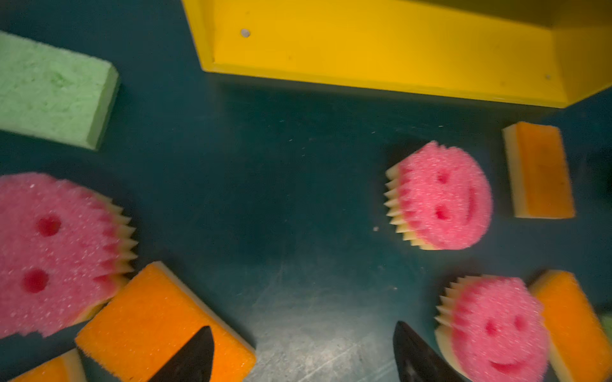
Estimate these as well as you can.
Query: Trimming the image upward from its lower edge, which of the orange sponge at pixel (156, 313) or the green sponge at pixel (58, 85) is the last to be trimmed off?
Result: the green sponge
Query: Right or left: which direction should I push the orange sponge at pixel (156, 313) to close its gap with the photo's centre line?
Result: right
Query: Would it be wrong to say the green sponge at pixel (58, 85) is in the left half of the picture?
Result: no
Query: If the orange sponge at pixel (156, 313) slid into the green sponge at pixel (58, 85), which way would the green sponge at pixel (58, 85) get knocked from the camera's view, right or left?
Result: left
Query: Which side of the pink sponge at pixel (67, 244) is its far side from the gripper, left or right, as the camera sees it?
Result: left
